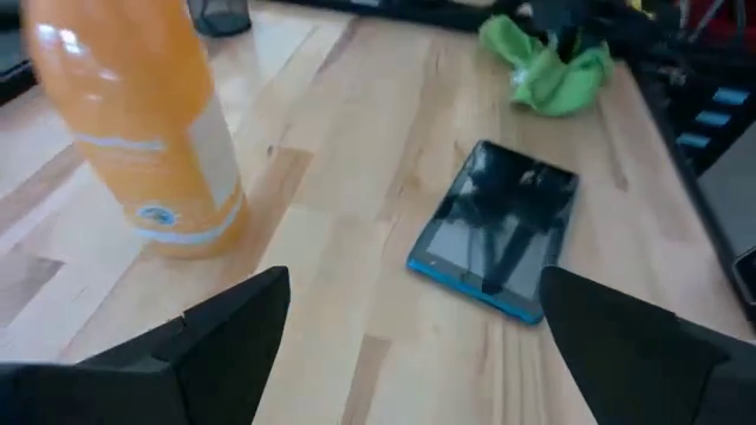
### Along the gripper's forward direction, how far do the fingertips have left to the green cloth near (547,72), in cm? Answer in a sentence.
The remaining forward travel before the fingers are even with the green cloth near (547,72) is 38.4cm.

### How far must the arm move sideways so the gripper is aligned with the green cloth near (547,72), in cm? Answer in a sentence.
I need to move sideways to line up with the green cloth near (547,72), and the move is 18.5cm right.

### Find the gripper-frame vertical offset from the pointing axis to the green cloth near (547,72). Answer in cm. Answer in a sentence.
The TCP, moving up or down in the gripper's own frame to center on the green cloth near (547,72), needs to go 6.2cm up.

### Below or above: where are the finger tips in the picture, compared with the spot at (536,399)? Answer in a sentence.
The finger tips appear above the spot at (536,399) in the picture.

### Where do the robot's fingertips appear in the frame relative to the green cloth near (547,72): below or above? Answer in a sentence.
In the frame, the robot's fingertips are below the green cloth near (547,72).

